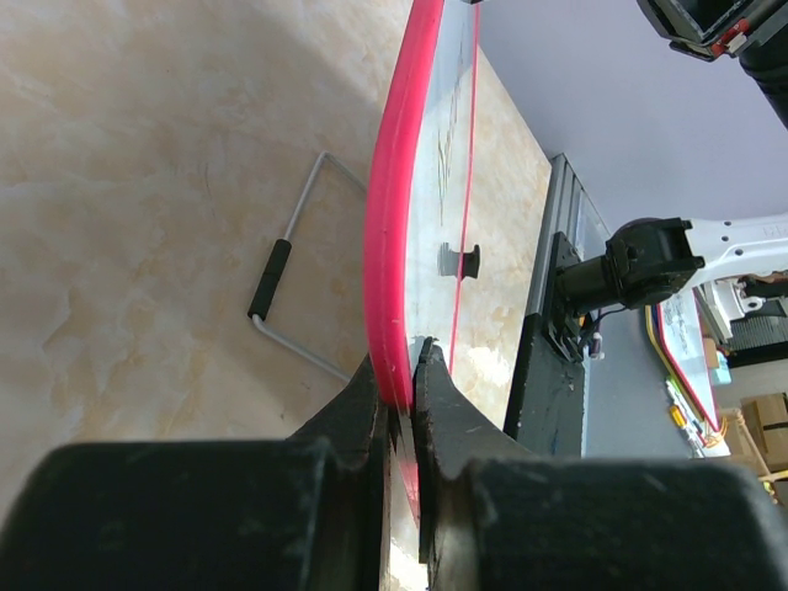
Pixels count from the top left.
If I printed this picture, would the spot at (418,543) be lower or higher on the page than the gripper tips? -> lower
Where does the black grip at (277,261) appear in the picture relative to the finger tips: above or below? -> above
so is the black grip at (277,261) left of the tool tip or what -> yes
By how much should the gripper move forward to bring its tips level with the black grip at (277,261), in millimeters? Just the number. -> 112
